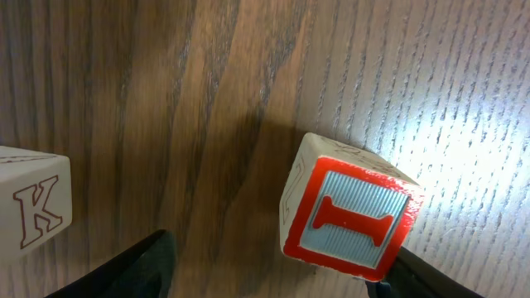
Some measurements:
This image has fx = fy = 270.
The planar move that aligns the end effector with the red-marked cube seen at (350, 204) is 2.3 cm to the right and 2.9 cm up.
